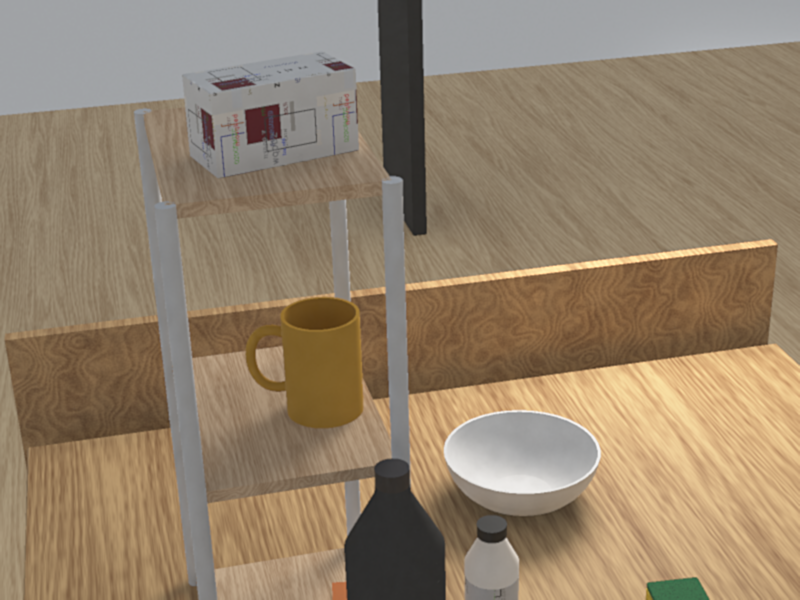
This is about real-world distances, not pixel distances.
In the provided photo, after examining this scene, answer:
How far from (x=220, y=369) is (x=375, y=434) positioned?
20.8 cm

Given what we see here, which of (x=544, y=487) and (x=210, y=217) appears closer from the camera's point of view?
(x=544, y=487)

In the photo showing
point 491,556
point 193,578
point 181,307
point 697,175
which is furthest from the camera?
point 697,175

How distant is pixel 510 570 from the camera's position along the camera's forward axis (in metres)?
1.344

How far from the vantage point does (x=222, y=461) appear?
121.5 centimetres

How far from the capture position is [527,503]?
1.548 m

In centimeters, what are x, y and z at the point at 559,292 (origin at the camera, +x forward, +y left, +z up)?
(191.7, -22.6, 1.1)

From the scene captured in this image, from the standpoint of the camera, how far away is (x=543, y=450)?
169.7 cm

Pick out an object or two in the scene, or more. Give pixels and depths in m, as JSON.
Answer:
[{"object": "box", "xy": [271, 113], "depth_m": 1.106}, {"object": "mug", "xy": [316, 361], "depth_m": 1.231}]

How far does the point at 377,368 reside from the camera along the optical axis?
190.1 centimetres

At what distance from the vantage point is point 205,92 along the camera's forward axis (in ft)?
3.553

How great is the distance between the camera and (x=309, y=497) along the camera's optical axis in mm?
1657

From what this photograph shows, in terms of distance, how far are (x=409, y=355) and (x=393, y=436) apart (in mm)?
717

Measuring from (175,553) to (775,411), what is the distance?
0.814m

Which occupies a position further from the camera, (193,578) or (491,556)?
(193,578)

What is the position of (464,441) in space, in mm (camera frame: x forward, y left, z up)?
(1680, -80, -176)

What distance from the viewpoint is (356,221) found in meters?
4.451

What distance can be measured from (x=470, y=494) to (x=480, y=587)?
9.48 inches
